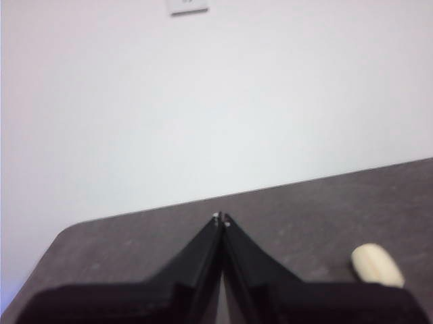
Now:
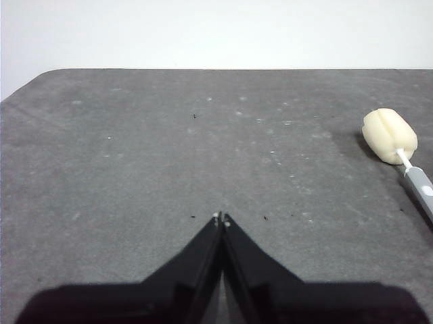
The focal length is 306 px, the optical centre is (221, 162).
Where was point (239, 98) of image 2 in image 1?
hidden
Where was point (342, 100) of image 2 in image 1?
[331, 219]
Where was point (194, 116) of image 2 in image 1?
hidden
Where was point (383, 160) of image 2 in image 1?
hidden
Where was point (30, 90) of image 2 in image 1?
[50, 256]
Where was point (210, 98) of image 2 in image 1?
hidden
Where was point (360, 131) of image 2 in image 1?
[352, 260]
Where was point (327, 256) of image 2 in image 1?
out of view
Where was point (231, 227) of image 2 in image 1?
on the gripper
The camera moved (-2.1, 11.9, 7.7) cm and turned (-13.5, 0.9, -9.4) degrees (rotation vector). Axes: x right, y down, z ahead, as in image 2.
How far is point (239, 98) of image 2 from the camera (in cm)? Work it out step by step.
Match in image 1: hidden, so can't triangulate
Estimated depth ≈ 57.7 cm
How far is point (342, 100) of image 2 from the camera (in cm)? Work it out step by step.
Match in image 1: (331, 219)
Lens distortion: small
Corrected for the turn = (331, 219) rotated by (13.5, -0.9, 9.4) degrees = (319, 163)
Parallax in y = 163 − 100 = 63 px
Pixels from centre = 163 − 162 = 1 px
Depth = (focal length × move down − pixels from centre × move ahead) ÷ parallax = (306 × 11.9 − 1 × 7.7) ÷ 63 = (3641.4 − 7.7) ÷ 63 = 3633.7 ÷ 63 = 57.7 cm
